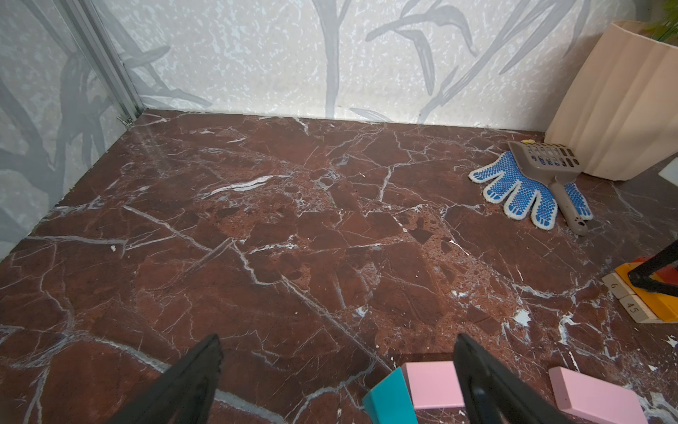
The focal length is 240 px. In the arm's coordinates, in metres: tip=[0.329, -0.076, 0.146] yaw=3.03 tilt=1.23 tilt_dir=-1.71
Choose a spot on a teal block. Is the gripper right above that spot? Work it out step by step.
Teal block: pixel (388, 398)
Where the gripper would land: (322, 402)
Error right in the image ≈ 0.047 m
Error up in the image ≈ -0.001 m
Image right, in the arm's axes = (cos(yaw), sin(yaw)) = (cos(3.03), sin(3.03)) = (-0.994, 0.111)
Image up, in the arm's axes = (-sin(yaw), cos(yaw)) = (-0.111, -0.994)
Move = error right · image right + error up · image up = 0.047 · (-0.994, 0.111) + (-0.001) · (-0.111, -0.994) = (-0.047, 0.006) m
New position = tip + move = (0.329, -0.076) + (-0.047, 0.006) = (0.282, -0.070) m
Distance to move = √((-0.047)² + 0.006²) = 0.047 m
Lined up (within 0.02 m)? 0.047 ≥ 0.02, so no
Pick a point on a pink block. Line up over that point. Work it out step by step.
Pink block: pixel (433, 383)
Where the gripper would land: (322, 402)
Error right in the image ≈ 0.090 m
Error up in the image ≈ 0.010 m
Image right, in the arm's axes = (cos(yaw), sin(yaw)) = (cos(3.03), sin(3.03)) = (-0.994, 0.111)
Image up, in the arm's axes = (-sin(yaw), cos(yaw)) = (-0.111, -0.994)
Move = error right · image right + error up · image up = 0.090 · (-0.994, 0.111) + 0.010 · (-0.111, -0.994) = (-0.091, 0.000) m
New position = tip + move = (0.329, -0.076) + (-0.091, 0.000) = (0.238, -0.076) m
Distance to move = √((-0.091)² + 0.000²) = 0.091 m
Already lined up (within 0.02 m)? 0.091 ≥ 0.02, so no
